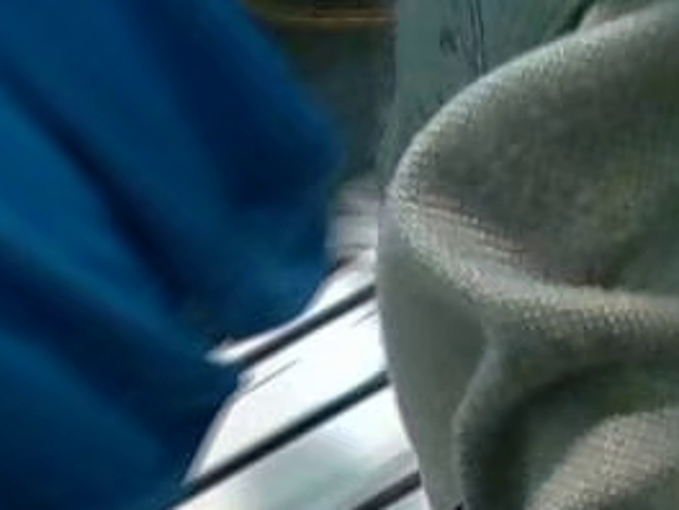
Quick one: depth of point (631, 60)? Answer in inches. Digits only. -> 2.7
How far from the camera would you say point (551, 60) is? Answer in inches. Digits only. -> 2.7
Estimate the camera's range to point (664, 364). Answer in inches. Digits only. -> 2.6
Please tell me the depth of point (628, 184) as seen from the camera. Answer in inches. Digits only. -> 2.7
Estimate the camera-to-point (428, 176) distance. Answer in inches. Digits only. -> 2.8
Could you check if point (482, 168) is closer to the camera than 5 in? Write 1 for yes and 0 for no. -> 1
